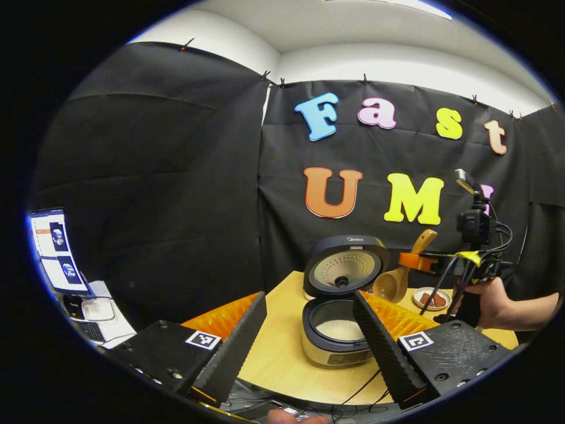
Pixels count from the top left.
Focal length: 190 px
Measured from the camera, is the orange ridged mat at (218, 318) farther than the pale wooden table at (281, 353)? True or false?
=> false
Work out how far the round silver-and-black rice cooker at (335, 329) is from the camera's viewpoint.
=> 43.9 cm
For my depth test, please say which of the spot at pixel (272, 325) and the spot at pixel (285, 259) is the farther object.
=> the spot at pixel (285, 259)
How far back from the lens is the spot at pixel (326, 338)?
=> 31.2 cm
